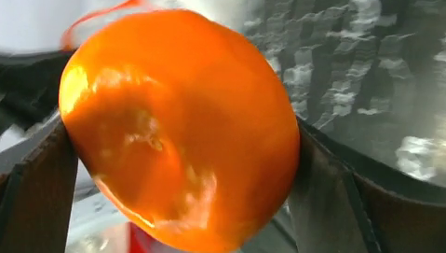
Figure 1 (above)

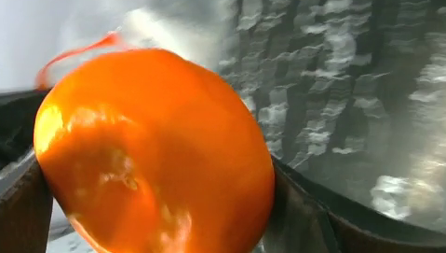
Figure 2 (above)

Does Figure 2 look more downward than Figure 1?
no
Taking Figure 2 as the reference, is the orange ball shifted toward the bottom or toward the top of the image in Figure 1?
toward the top
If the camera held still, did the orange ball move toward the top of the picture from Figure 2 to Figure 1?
yes
